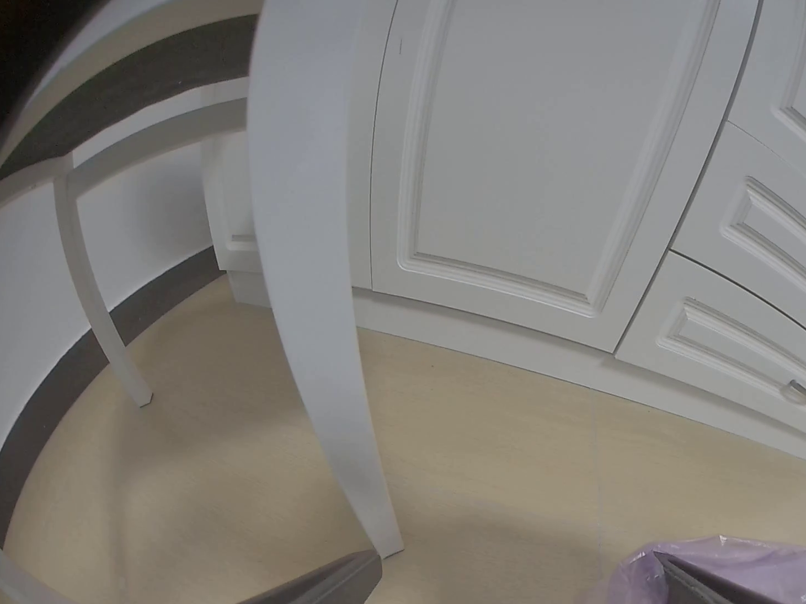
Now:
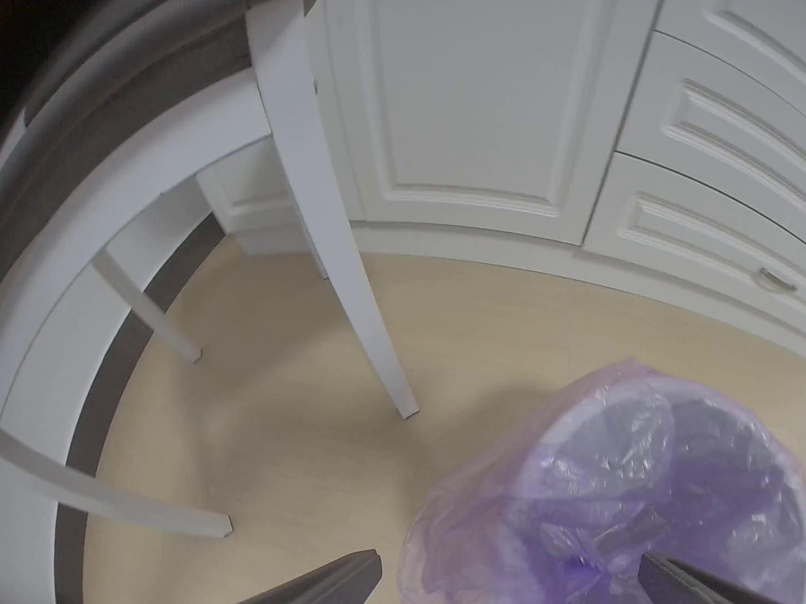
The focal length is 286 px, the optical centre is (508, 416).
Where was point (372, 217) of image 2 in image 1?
[380, 287]
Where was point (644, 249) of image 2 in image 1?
[680, 361]
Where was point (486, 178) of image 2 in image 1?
[521, 263]
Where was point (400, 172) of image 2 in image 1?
[423, 240]
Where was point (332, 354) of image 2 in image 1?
[299, 445]
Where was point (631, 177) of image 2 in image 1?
[681, 280]
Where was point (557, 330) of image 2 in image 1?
[584, 450]
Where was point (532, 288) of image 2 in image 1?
[553, 397]
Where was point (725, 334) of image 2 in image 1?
[749, 451]
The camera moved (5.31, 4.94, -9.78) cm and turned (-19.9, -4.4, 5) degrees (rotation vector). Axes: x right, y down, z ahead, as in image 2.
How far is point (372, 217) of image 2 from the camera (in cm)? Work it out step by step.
Same point in image 1: (380, 287)
Lens distortion: too large to triangulate
Depth by eye: about 43.1 cm
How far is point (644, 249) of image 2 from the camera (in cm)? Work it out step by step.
Same point in image 1: (680, 361)
Lens distortion: too large to triangulate
Depth by eye: about 43.3 cm
